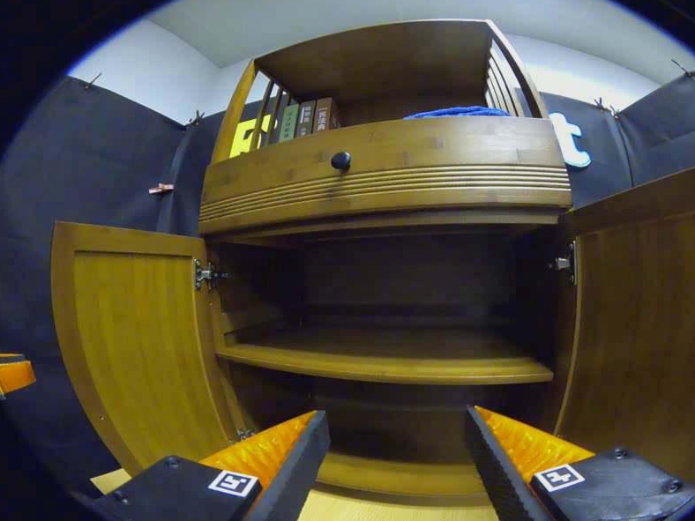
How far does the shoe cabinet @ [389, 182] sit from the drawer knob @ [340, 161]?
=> 6.6 cm
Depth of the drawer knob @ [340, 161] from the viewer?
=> 32.2 cm
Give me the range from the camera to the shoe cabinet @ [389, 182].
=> 31.5 cm
